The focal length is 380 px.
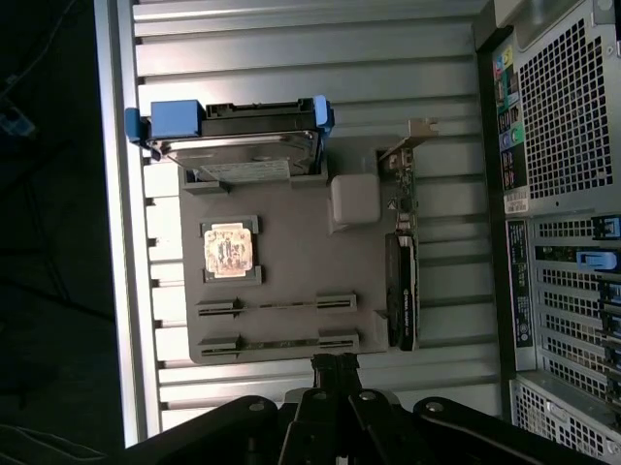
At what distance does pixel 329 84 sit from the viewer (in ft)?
1.225

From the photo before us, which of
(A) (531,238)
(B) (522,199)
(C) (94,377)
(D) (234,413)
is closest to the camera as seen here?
(D) (234,413)

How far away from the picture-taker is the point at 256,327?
0.361 m

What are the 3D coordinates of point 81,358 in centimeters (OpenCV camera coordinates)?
(-71.3, 38.2, 118.5)

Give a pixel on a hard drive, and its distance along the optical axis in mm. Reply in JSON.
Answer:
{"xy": [233, 136], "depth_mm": 217}

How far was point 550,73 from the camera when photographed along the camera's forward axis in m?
0.278

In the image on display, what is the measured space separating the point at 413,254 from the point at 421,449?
22.1 cm

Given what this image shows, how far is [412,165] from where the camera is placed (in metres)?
0.288

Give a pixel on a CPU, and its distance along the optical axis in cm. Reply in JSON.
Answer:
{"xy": [230, 248], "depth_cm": 34.8}

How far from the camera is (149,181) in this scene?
1.214 feet

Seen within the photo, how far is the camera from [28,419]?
1.200m

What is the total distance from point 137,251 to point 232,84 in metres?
0.187

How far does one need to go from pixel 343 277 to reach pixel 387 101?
0.583ft

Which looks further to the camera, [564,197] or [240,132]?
[564,197]

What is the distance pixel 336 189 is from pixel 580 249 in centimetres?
20.1

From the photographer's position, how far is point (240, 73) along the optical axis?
0.373 m

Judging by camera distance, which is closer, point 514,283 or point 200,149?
point 200,149

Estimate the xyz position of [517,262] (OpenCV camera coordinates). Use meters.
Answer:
(0.194, 0.023, 0.354)

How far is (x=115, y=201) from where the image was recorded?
369mm
